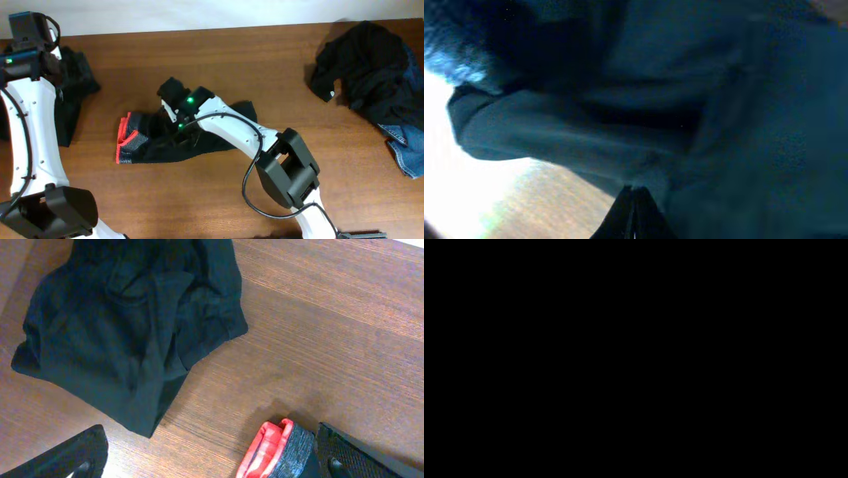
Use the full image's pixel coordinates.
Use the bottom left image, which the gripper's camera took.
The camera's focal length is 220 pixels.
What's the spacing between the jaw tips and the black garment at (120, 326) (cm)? 25.4 cm, roughly.
